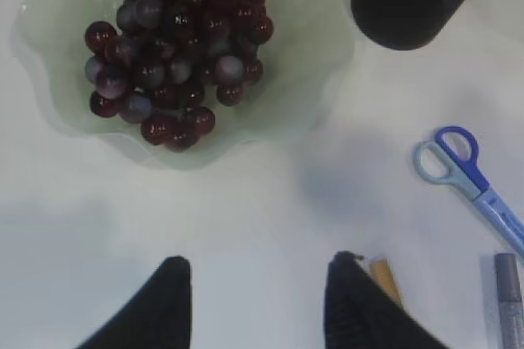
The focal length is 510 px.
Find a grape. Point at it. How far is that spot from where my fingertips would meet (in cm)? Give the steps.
Where the fingertips would meet: at (259, 290), depth ≈ 12.0 cm
Grape: at (98, 33), depth ≈ 29.6 cm
Ahead = object depth − fingertip depth = 29.6 − 12.0 = 17.6 cm
Right of the fingertips ≈ -9.0 cm
Down from the fingertips ≈ -10.2 cm
Total distance = √(ahead² + right² + down²) = √(17.6² + (-9.0)² + (-10.2)²) = 22.2 cm
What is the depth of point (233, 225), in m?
0.351
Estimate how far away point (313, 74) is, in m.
0.355
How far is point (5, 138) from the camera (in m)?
0.354
